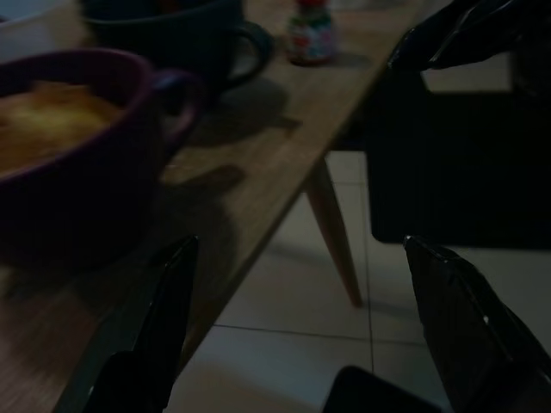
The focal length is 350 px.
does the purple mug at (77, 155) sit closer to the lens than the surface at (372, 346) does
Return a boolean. True
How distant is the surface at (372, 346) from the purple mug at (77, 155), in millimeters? 880 mm.
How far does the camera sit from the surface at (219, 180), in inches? 7 in.
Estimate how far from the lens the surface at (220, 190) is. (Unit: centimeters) 18 cm.
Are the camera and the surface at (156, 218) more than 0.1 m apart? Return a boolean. True
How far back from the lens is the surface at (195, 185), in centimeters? 18 cm.
